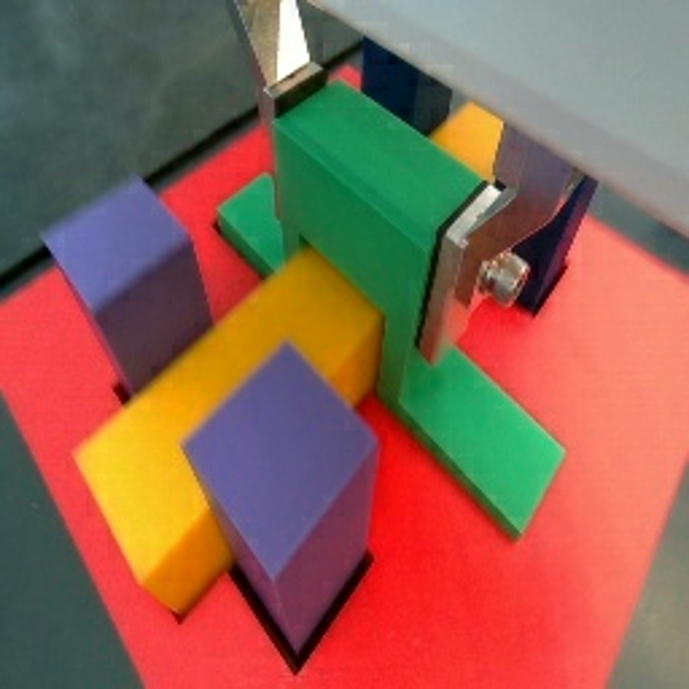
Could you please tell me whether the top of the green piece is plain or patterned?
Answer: Plain, with no pattern
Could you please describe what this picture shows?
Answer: A metal gripper is holding a green bridge-shaped piece over a yellow bar, with purple blocks standing around it on a red board.
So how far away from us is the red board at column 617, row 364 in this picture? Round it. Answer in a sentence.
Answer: The camera is 0.16 m from the red board at column 617, row 364.
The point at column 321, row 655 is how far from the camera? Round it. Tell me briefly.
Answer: Approximately 0.12 m.
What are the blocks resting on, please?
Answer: They are on a flat red board with a dark surface around it.
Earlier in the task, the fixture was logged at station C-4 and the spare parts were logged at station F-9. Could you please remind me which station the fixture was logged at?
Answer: Station C-4
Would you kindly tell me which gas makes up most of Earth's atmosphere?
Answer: Nitrogen
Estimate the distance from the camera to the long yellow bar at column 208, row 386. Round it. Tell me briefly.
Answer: Approximately 0.12 m.
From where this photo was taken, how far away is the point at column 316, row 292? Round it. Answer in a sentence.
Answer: It's about 0.14 m away.
